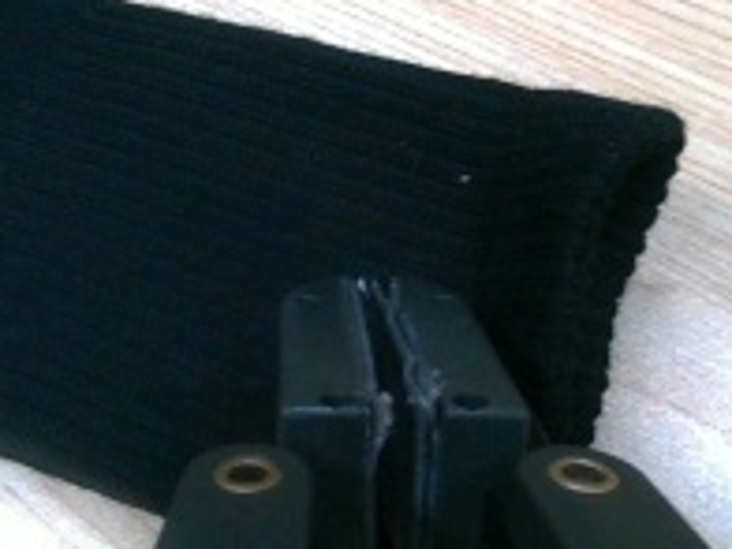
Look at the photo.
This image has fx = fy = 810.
the point at (476, 91) z-depth: 0.110 meters
the point at (580, 248) z-depth: 0.093 meters
the point at (476, 132) z-depth: 0.107 meters
the point at (214, 140) z-depth: 0.113 meters
the point at (547, 341) z-depth: 0.091 meters
the point at (647, 547) z-depth: 0.064 meters
distance from camera to the point at (169, 296): 0.101 meters
